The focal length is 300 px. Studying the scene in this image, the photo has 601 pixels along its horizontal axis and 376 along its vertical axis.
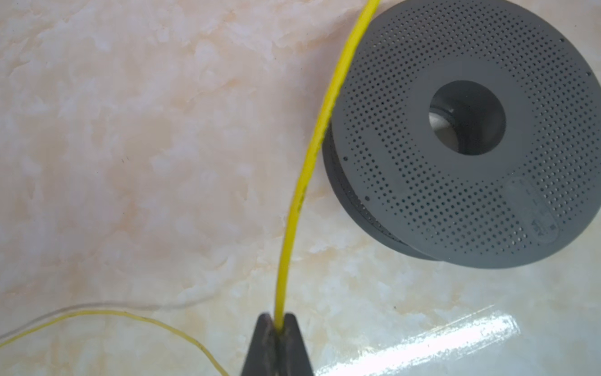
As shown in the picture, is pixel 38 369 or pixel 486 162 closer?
pixel 486 162

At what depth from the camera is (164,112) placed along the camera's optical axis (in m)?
0.287

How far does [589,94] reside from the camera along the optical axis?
235 mm

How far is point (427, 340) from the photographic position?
10.69 inches

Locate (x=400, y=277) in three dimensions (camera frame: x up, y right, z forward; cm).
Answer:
(-7.0, 8.4, 27.7)

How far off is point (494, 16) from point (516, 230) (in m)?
0.154

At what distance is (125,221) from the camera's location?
271mm

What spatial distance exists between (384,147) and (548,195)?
0.113 m

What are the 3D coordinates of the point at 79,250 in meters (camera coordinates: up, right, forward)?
(-0.052, -0.203, 0.266)

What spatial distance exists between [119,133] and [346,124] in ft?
0.724

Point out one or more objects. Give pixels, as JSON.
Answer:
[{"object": "yellow wire", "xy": [309, 169]}]

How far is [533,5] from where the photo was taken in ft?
1.054

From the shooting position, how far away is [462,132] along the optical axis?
11.32 inches

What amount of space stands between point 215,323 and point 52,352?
0.461 feet

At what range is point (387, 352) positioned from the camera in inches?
10.57

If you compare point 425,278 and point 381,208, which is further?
point 425,278

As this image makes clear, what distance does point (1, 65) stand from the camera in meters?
0.285
